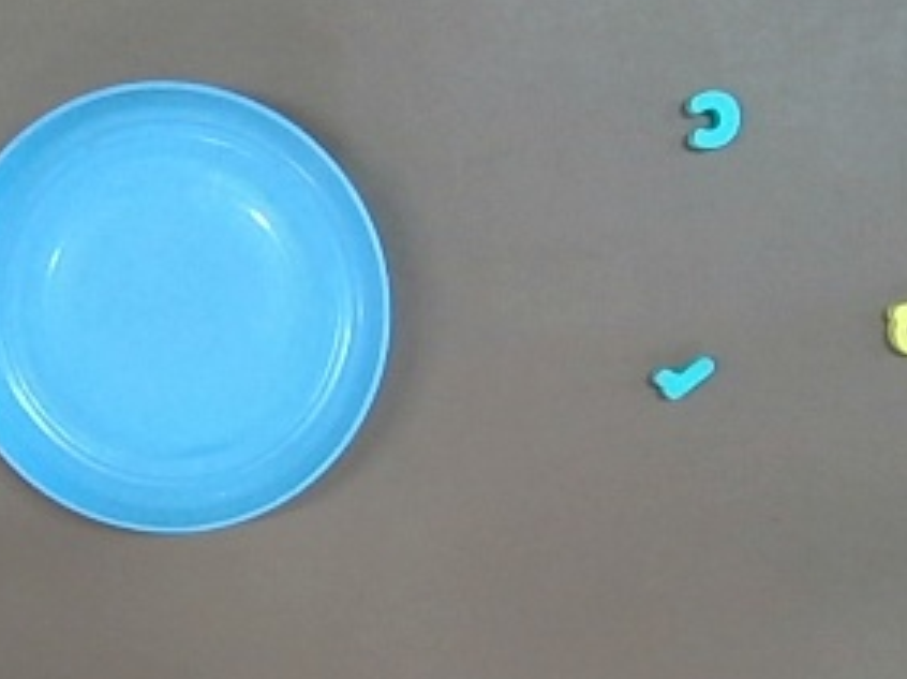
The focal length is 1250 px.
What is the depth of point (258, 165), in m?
0.553
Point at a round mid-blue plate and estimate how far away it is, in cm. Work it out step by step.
Location: (165, 294)
Edges: (165, 82), (165, 532)
Span in the image = 532 - 82 = 450 px
Actual span: about 19.8 cm
Distance = focal length * actual span / span in the image = 1250 * 19.8 / 450 = 55.0 cm
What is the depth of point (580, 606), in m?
0.604
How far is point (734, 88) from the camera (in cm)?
55.3
